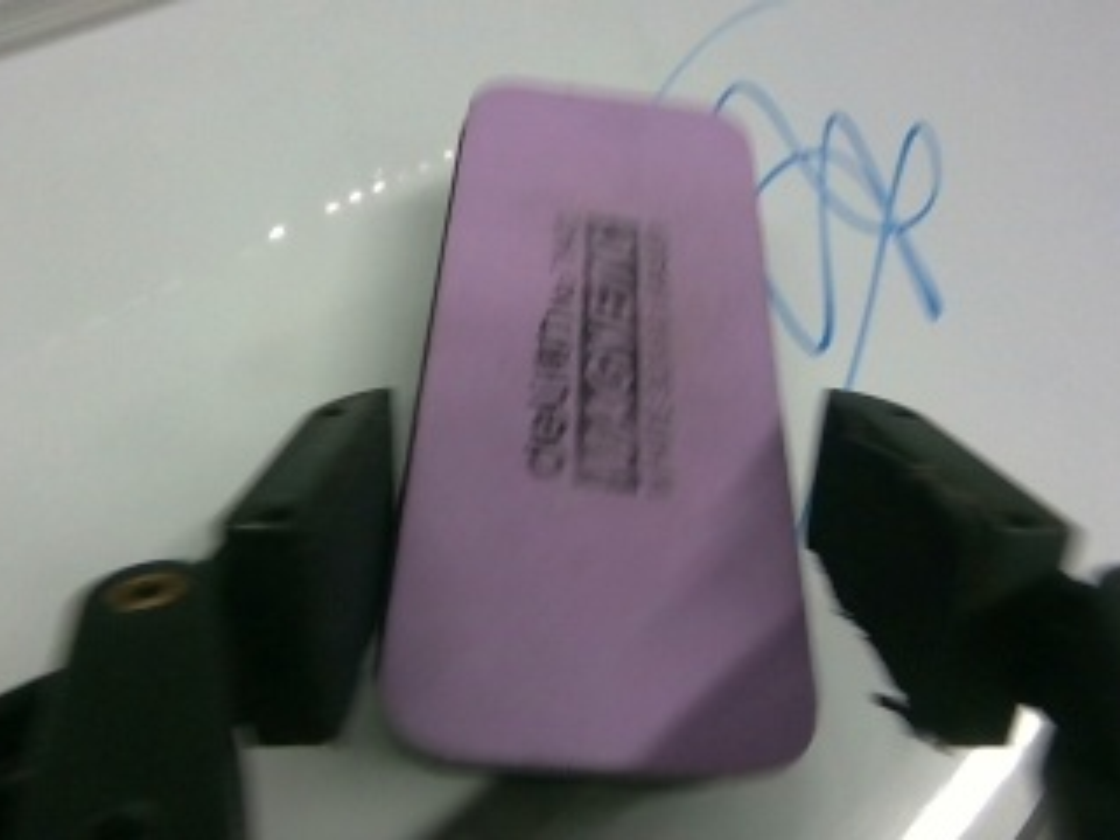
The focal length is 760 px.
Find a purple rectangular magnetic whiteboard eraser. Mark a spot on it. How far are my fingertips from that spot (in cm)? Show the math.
Where the fingertips would meet: at (600, 471), depth ~ 11.4 cm
Purple rectangular magnetic whiteboard eraser: at (593, 652), depth ~ 8.0 cm
Ahead = object depth - fingertip depth = 8.0 - 11.4 = -3.4 cm
Right of the fingertips ~ -0.4 cm
Down from the fingertips ~ 1.7 cm
Straight-line distance = sqrt(ahead**2 + right**2 + down**2) = sqrt((-3.4)**2 + (-0.4)**2 + 1.7**2) = 3.8 cm
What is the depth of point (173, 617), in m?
0.06
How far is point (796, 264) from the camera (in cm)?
16.1
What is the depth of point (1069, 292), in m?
0.17
